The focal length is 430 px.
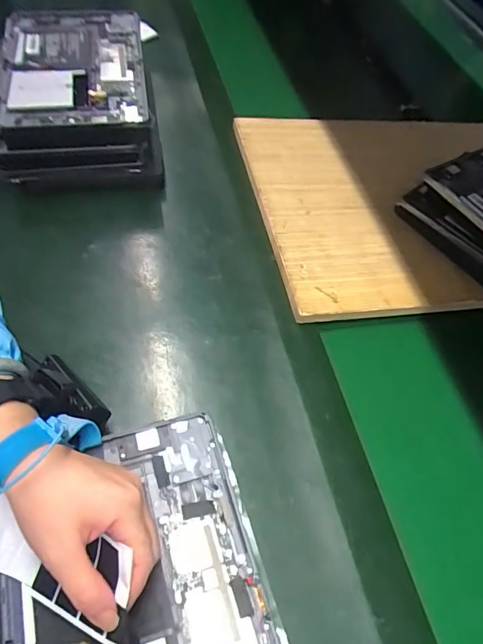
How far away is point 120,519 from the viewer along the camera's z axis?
242mm

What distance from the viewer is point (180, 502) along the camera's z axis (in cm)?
31.3

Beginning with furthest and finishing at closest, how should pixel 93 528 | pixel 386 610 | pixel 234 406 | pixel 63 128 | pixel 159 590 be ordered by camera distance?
pixel 63 128, pixel 234 406, pixel 386 610, pixel 159 590, pixel 93 528

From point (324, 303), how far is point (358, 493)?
0.608ft

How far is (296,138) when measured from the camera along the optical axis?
61.1 centimetres

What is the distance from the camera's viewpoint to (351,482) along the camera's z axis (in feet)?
1.17

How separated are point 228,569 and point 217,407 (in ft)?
0.45

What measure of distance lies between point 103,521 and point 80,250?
0.32 m

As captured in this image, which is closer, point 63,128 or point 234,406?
point 234,406

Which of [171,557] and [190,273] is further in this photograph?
[190,273]

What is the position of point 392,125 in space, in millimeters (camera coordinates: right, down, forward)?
(228, -296, 669)

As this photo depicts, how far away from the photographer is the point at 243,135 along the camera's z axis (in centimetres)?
60.2

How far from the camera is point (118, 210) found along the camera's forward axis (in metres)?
0.53

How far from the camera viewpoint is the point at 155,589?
0.28m

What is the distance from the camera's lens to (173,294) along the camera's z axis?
46.0 centimetres

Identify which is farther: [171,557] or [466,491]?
[466,491]

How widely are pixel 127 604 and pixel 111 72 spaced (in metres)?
0.57

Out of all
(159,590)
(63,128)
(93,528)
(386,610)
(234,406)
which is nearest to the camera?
(93,528)

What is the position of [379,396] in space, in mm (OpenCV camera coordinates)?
(142, 78, 446)

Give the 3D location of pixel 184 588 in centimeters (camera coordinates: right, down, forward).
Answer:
(-3.9, 18.2, 28.2)

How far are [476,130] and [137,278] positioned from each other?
0.57 metres

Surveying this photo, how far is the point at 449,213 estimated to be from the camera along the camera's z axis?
0.50 m

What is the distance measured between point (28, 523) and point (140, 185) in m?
0.42
